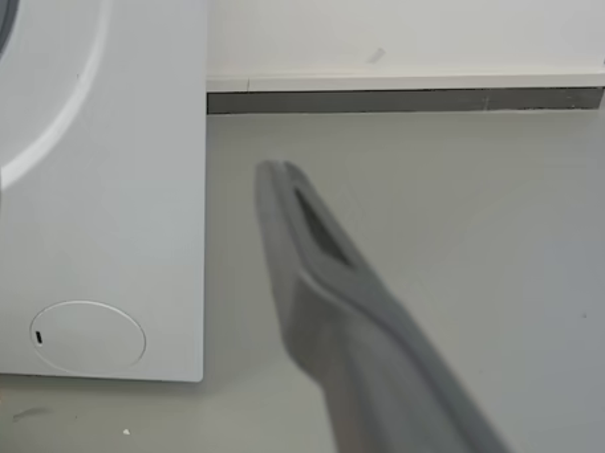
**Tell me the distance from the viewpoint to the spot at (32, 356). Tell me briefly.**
It's 631 mm away.

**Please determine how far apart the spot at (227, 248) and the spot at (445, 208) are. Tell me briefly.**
I get 313 mm.

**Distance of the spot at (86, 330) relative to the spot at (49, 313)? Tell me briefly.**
About 40 mm.

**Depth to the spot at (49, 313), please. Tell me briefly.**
About 593 mm.

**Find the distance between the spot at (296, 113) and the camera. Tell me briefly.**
Depth: 1172 mm.

